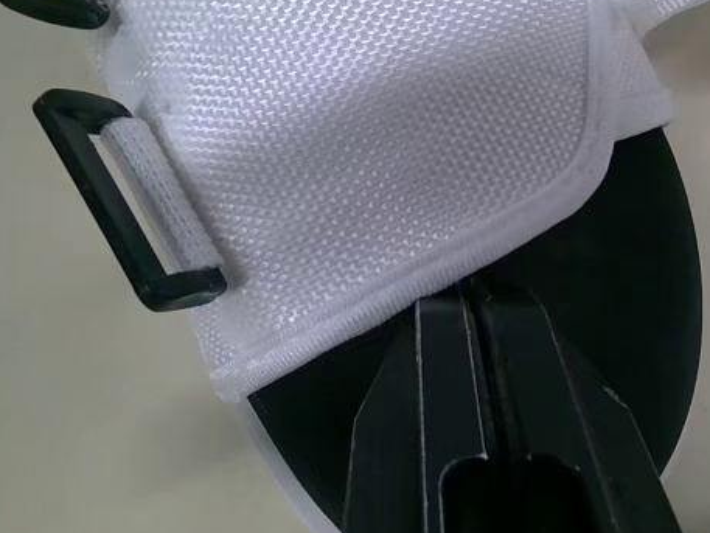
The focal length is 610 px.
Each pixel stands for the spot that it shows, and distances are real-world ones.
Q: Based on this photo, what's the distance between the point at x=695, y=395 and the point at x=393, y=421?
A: 2.7 inches.
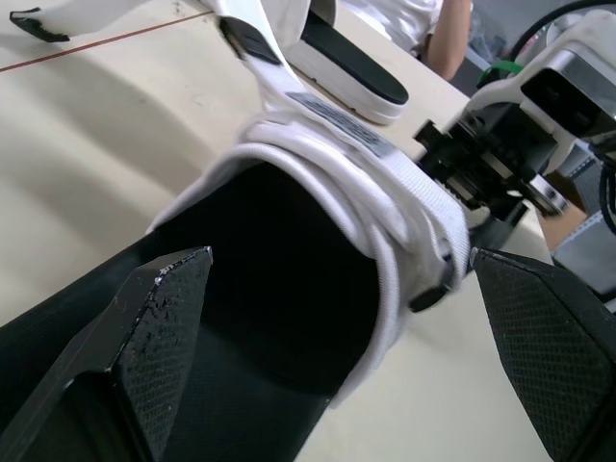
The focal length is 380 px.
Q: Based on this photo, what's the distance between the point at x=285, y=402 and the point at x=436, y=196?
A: 3.1 inches.
